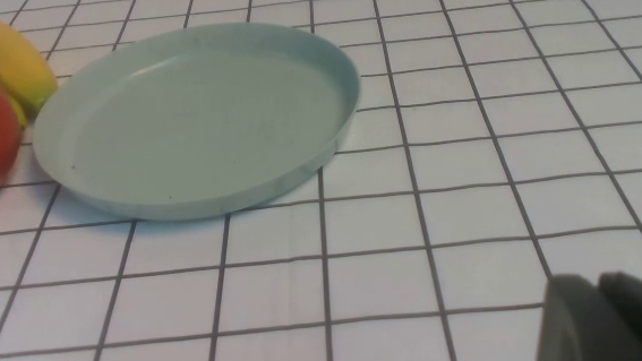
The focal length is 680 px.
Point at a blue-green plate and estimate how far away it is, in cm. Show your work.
Pixel: (203, 118)
Endpoints: (35, 155), (359, 91)
Apparent span = √((359 - 35)² + (155 - 91)²) = 330 px
Physical span ≈ 19.5 cm
Depth = focal length · physical span / apparent span = 680 · 19.5 / 330 = 40.2 cm
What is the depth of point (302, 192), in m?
0.380
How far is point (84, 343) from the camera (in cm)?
31.0
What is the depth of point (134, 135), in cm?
43.0
